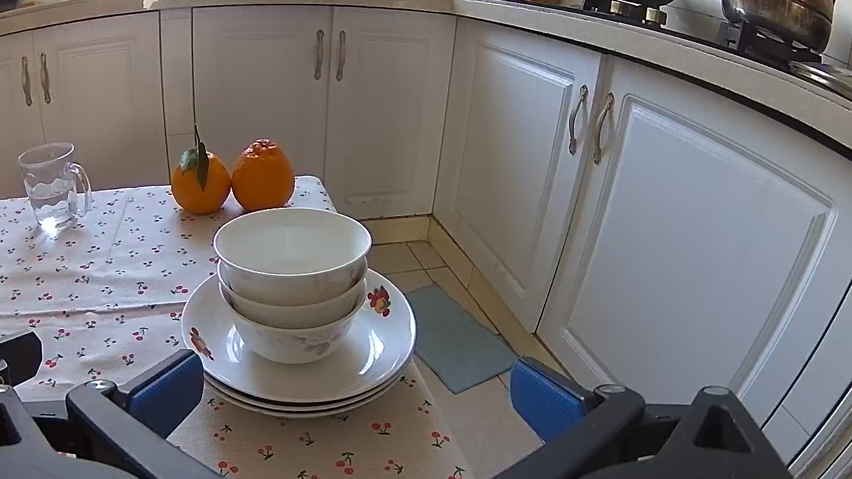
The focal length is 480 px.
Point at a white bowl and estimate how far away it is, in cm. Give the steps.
Location: (287, 254)
Edge pixels: (218, 256), (364, 256)
Apparent size = 364 - 218 = 146 px
Physical size ≈ 10.3 cm
Depth = focal length · physical size / apparent size = 480 · 10.3 / 146 = 33.9 cm
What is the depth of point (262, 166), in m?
0.573
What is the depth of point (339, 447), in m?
0.311
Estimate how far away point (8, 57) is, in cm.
96.6
